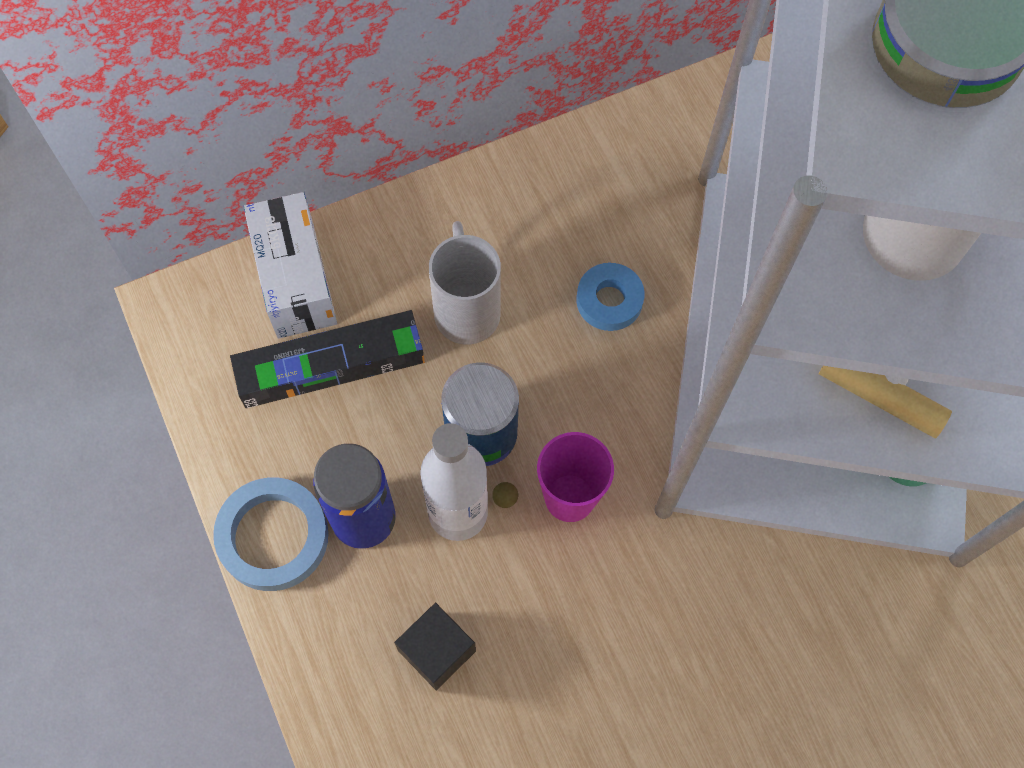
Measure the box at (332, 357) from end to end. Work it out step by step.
Physical size ≈ 19.0 cm
Opposite edges: (236, 382), (418, 336)
Size in the image = √((418 − 236)² + (382 − 336)²) = 188 px
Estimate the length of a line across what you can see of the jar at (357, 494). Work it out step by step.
Physical size ≈ 6.3 cm
Opposite edges: (324, 511), (386, 480)
Size in the image = √((386 − 324)² + (511 − 480)²) = 69 px
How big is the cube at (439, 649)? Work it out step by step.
Physical size ≈ 5.9 cm
Opposite edges: (413, 623), (457, 668)
Size in the image = √((457 − 413)² + (668 − 623)²) = 63 px
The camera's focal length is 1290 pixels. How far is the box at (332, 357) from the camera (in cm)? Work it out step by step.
Depth = focal length × physical size ÷ size in the image = 1290 × 19.0 ÷ 188 = 130.4 cm
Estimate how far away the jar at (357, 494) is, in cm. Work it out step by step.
Depth = focal length × physical size ÷ size in the image = 1290 × 6.3 ÷ 69 = 117.8 cm
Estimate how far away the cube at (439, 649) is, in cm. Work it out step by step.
Depth = focal length × physical size ÷ size in the image = 1290 × 5.9 ÷ 63 = 120.8 cm
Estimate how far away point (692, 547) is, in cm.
128.8
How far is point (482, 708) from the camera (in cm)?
123.0
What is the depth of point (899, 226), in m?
0.86
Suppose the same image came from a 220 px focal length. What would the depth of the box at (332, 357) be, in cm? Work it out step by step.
Depth = focal length × physical size ÷ size in the image = 220 × 19.0 ÷ 188 = 22.2 cm
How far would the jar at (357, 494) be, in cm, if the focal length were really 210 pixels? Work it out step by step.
Depth = focal length × physical size ÷ size in the image = 210 × 6.3 ÷ 69 = 19.2 cm
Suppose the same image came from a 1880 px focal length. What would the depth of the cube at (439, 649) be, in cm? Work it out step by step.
Depth = focal length × physical size ÷ size in the image = 1880 × 5.9 ÷ 63 = 176.1 cm
